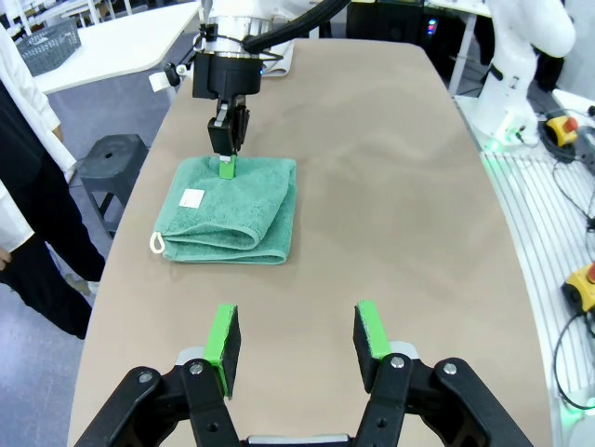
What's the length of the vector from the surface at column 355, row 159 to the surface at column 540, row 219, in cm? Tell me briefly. Approximately 47.8 centimeters.
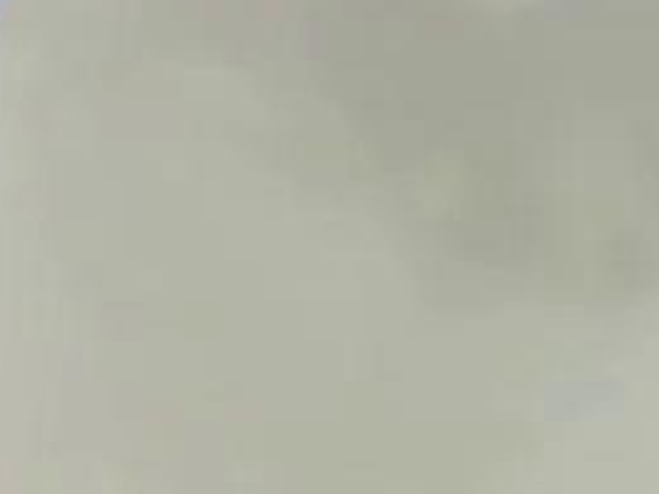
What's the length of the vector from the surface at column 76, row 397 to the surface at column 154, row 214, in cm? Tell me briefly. Approximately 12.1 centimeters.
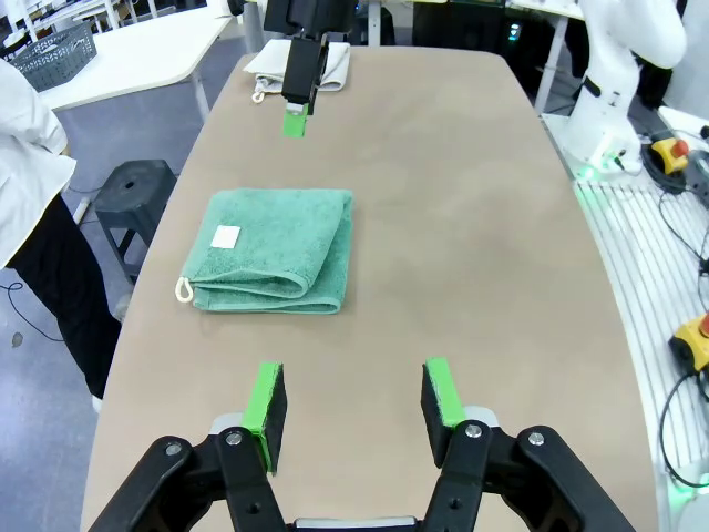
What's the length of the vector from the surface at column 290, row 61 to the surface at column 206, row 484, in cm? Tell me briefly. Approximately 35.9 centimeters.
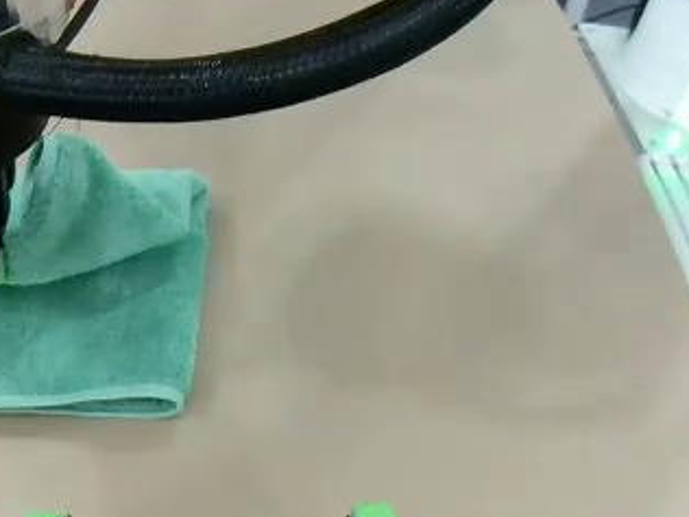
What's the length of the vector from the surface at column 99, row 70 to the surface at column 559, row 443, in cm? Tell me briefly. Approximately 32.6 centimeters.
